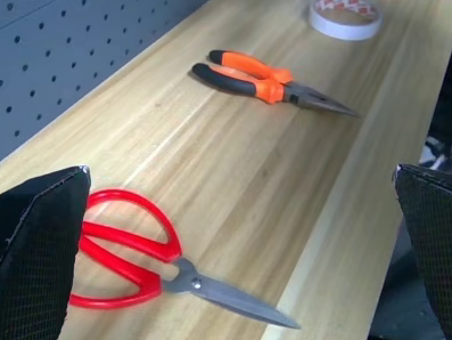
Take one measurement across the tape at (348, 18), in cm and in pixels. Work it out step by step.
Actual span ≈ 8.4 cm
Opposite edges: (309, 18), (380, 18)
Apparent span = 380 - 309 = 71 px
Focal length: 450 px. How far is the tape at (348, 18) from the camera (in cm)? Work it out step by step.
Distance from the camera = focal length · actual span / apparent span = 450 · 8.4 / 71 = 53.2 cm
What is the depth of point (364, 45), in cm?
49.6
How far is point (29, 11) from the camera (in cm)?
33.2
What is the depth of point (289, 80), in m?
0.422
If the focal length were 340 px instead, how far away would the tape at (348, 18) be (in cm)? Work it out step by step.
Distance from the camera = focal length · actual span / apparent span = 340 · 8.4 / 71 = 40.2 cm
